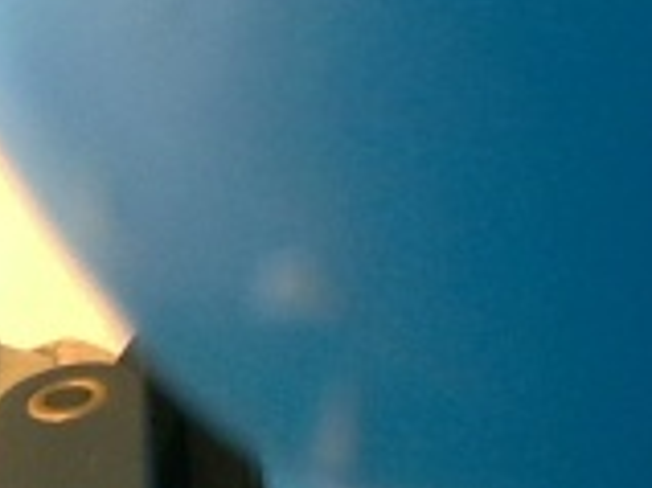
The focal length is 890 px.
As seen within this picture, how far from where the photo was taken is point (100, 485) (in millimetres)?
71

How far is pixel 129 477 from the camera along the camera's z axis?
0.072 metres

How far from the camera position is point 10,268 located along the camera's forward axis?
1120mm

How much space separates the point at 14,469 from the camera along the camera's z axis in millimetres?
74

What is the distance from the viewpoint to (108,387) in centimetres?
8.4

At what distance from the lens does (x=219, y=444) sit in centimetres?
8.6
